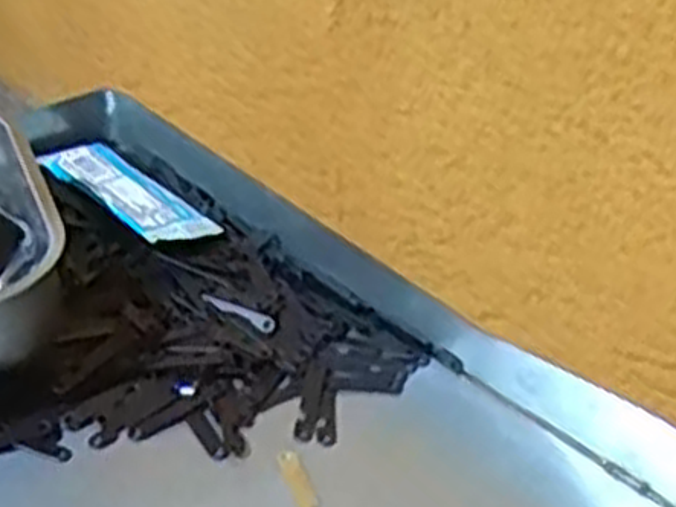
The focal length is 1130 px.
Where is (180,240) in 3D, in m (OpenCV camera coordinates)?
(-0.082, -0.007, 0.585)

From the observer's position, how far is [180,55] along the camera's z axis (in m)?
1.89

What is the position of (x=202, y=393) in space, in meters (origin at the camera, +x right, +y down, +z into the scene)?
(-0.062, 0.064, 0.513)

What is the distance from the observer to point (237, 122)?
1895 mm

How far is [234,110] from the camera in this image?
74.48 inches

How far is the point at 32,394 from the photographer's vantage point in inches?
19.60

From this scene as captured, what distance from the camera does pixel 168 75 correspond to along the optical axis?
1.91 meters

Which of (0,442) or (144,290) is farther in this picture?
(144,290)

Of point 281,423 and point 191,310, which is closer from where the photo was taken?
point 281,423

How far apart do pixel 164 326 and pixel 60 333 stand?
5.2 cm

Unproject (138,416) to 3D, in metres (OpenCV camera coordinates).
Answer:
(-0.091, 0.074, 0.504)

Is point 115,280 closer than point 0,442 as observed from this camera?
No

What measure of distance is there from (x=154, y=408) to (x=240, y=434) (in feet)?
0.14

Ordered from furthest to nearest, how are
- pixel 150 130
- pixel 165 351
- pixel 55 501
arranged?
pixel 150 130, pixel 165 351, pixel 55 501

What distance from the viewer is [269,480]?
18.65 inches

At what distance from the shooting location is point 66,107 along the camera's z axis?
69.0 cm

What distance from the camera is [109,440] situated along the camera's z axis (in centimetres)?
49.4

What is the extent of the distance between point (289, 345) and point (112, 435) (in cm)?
9.7

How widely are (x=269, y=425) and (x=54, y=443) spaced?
0.10 meters

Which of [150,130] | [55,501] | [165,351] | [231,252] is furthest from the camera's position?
[150,130]

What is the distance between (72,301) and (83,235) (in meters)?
0.06

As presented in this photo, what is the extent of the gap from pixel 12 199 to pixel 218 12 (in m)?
1.27

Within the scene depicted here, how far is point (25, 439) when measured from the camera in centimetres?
48.8
